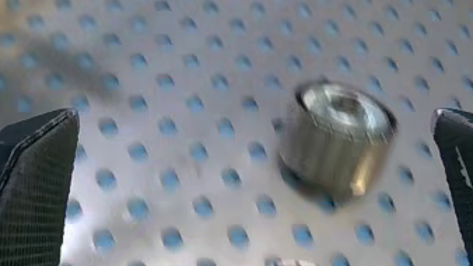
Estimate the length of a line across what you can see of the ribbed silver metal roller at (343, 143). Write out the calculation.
Real span: about 3.2 cm
Endpoints: (288, 120), (384, 160)
Span in the image = sqrt((384 - 288)^2 + (160 - 120)^2) = 104 px
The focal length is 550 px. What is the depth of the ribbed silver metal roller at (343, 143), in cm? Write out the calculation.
Depth = focal length * real span / span in the image = 550 * 3.2 / 104 = 16.9 cm
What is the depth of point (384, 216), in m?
0.186
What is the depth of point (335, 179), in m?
0.176
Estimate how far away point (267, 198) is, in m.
0.187
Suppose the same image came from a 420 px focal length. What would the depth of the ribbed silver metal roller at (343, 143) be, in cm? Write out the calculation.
Depth = focal length * real span / span in the image = 420 * 3.2 / 104 = 12.9 cm
